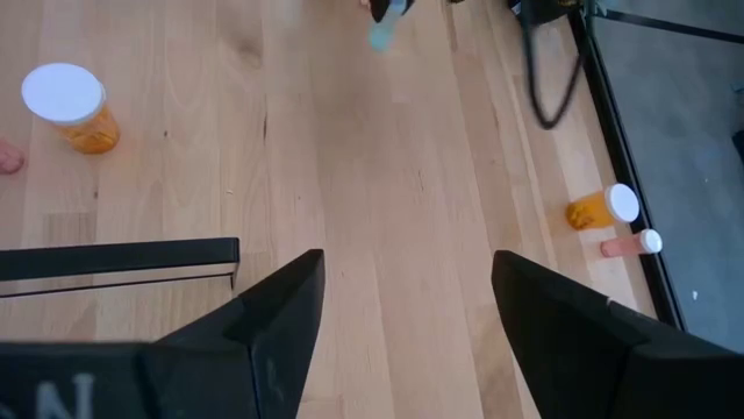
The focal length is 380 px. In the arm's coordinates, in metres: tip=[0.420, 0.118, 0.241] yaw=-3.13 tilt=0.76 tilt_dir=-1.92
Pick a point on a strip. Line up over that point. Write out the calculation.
Strip: at (116, 258)
Where the gripper would land: (296, 320)
Gap right in the picture ~ -0.095 m
Gap up in the picture ~ 0.011 m
Picture right, in the arm's axes = (cos(yaw), sin(yaw)) = (cos(-3.13), sin(-3.13)) = (-1.000, -0.012)
Picture up, in the arm's axes = (-sin(yaw), cos(yaw)) = (0.012, -1.000)
Move = gap right * picture right + gap up * picture up = -0.095 * (-1.000, -0.012) + 0.011 * (0.012, -1.000) = (0.095, -0.010) m
New position = tip + move = (0.420, 0.118) + (0.095, -0.010) = (0.515, 0.108) m
Length of the move = sqrt(0.095**2 + (-0.010)**2) = 0.096 m
Lined up before moving (within 0.02 m)? 0.096 >= 0.02, so no
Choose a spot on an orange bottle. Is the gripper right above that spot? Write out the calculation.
Orange bottle: at (70, 107)
Where the gripper would land: (296, 320)
Gap right in the picture ~ -0.175 m
Gap up in the picture ~ 0.133 m
Picture right, in the arm's axes = (cos(yaw), sin(yaw)) = (cos(-3.13), sin(-3.13)) = (-1.000, -0.012)
Picture up, in the arm's axes = (-sin(yaw), cos(yaw)) = (0.012, -1.000)
Move = gap right * picture right + gap up * picture up = -0.175 * (-1.000, -0.012) + 0.133 * (0.012, -1.000) = (0.177, -0.131) m
New position = tip + move = (0.420, 0.118) + (0.177, -0.131) = (0.597, -0.013) m
Length of the move = sqrt(0.177**2 + (-0.131)**2) = 0.220 m
Lined up (within 0.02 m)? 0.220 >= 0.02, so no
